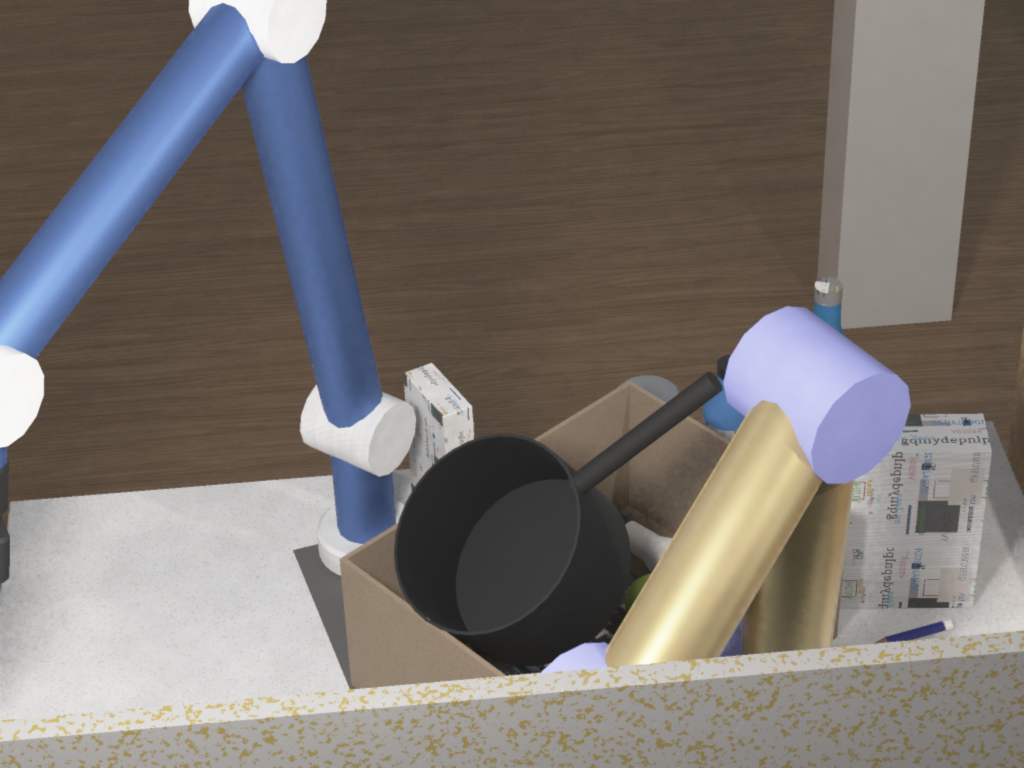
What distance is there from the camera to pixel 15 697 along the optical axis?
7.942ft

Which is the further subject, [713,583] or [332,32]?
[332,32]

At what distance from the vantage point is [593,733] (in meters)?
1.66

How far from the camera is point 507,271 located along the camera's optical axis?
14.128 feet

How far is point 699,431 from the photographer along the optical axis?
8.099 feet

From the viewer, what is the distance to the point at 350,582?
2323mm

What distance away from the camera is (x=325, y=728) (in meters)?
1.63

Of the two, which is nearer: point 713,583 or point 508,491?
point 713,583

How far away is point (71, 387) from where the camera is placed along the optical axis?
406.8 centimetres

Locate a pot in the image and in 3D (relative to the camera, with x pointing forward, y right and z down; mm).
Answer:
[521,540], at (2363, 9, 155)

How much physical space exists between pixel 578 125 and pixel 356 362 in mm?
2384

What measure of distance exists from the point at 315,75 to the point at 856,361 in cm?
306.5

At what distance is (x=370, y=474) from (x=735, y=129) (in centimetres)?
233.9

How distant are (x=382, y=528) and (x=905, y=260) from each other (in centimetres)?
176.2

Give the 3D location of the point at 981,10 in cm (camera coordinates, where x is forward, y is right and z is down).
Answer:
(377.7, 74.1, -59.0)

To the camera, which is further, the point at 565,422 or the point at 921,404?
the point at 921,404

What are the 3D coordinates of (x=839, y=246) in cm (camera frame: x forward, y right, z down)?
(403.0, 55.2, -23.2)

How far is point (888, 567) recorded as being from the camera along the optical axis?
2.45 m
